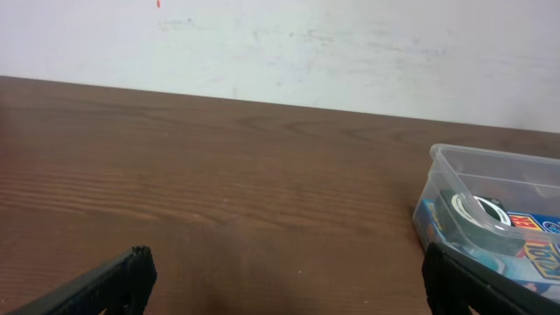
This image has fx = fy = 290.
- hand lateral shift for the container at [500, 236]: 0.188 m to the right.
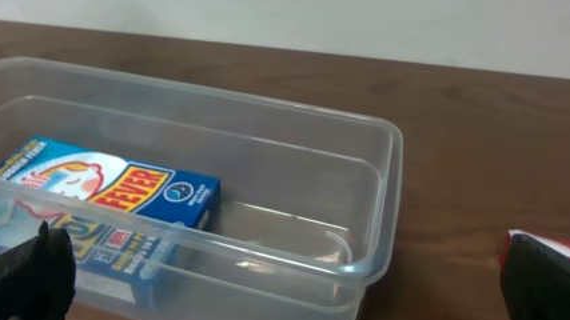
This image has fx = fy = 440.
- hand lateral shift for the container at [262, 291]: 0.012 m to the left.
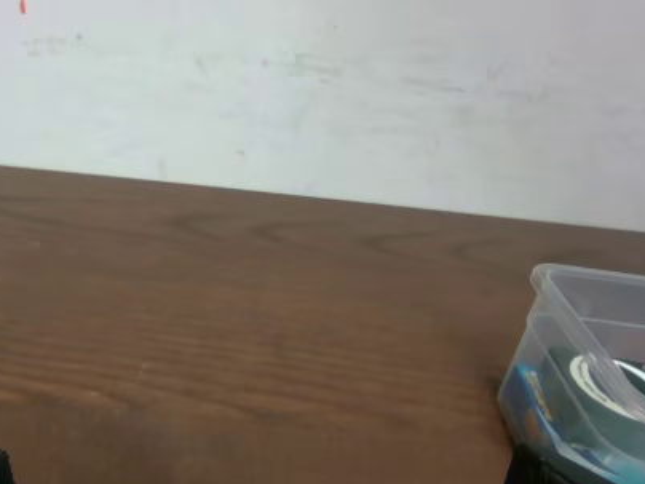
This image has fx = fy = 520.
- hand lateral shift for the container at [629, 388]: 0.178 m to the right.
